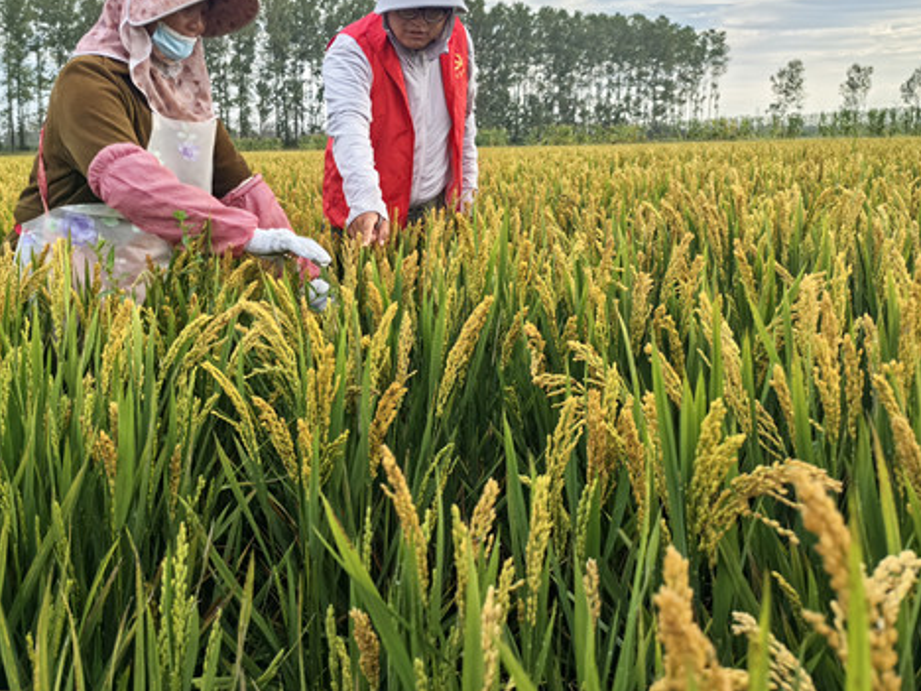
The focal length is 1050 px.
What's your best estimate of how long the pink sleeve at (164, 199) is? I make the pink sleeve at (164, 199) about 0.33 metres.
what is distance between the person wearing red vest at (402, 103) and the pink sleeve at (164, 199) It's about 0.96 metres.
